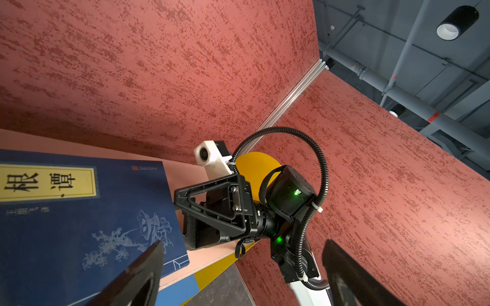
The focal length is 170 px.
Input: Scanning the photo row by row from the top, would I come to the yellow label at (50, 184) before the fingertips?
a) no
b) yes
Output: b
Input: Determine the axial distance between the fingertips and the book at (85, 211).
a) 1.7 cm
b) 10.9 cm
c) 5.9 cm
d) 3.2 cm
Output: c
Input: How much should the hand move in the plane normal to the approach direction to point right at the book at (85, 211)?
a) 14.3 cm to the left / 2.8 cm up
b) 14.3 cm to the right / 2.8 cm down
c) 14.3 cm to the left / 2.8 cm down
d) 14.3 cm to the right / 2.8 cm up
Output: c
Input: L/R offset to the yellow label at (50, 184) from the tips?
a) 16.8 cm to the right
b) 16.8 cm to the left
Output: b
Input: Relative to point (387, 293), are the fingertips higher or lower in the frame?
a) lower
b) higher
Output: b
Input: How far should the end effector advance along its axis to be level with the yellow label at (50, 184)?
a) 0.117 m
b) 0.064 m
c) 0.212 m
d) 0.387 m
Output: b
